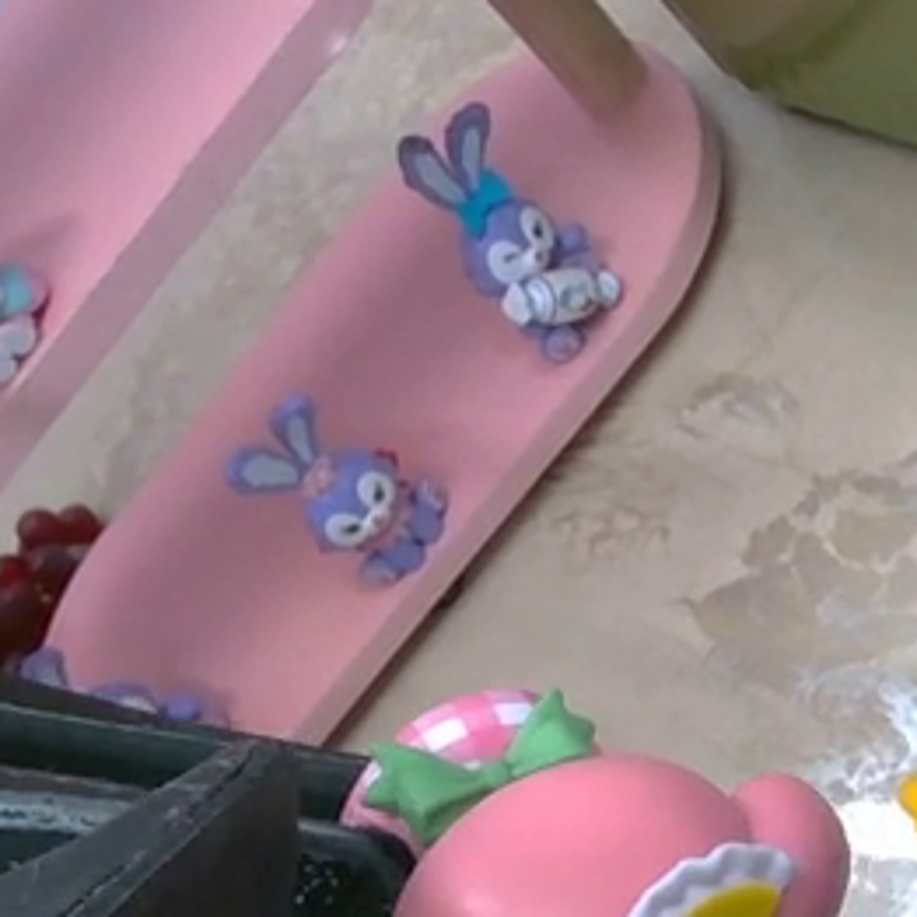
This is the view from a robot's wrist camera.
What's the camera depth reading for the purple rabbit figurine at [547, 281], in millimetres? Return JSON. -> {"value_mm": 470}
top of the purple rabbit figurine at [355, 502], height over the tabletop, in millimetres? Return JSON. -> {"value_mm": 110}
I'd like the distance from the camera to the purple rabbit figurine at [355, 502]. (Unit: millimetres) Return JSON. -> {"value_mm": 467}
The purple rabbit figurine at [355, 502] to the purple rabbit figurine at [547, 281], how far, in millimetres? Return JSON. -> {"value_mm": 100}
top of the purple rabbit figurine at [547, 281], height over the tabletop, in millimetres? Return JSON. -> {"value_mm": 101}
